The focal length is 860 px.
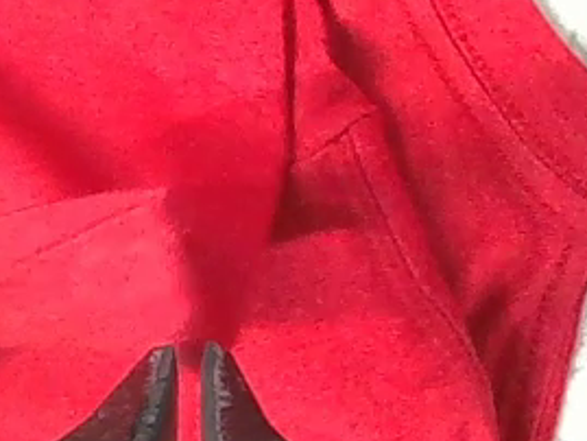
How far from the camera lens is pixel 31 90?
8.86 inches

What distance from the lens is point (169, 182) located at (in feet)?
0.685

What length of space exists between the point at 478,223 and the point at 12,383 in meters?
0.143

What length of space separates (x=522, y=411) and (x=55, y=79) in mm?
142

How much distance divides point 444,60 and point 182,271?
0.242 feet

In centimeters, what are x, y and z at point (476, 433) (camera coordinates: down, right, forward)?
(4.6, 4.0, 18.8)

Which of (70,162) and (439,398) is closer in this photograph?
(439,398)

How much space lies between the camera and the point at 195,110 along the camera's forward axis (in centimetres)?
21.0

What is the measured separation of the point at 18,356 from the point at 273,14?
0.394 ft

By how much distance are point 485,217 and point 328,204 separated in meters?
0.034

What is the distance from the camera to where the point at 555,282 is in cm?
18.6

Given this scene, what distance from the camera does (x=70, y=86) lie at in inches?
8.76

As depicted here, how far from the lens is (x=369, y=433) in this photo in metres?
0.195

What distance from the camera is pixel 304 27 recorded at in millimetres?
198

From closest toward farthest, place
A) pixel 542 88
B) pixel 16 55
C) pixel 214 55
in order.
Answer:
pixel 542 88
pixel 214 55
pixel 16 55

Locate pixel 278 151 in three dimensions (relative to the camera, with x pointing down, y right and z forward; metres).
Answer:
(-0.016, -0.004, 0.200)

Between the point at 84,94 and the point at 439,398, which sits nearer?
the point at 439,398

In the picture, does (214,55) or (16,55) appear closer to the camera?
(214,55)

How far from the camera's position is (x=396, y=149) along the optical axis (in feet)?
0.647

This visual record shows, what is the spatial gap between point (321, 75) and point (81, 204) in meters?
0.066

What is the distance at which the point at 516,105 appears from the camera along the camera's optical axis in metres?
0.186

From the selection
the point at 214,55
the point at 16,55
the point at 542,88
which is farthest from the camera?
the point at 16,55

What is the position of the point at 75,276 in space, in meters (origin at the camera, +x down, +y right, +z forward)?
(0.014, -0.054, 0.209)
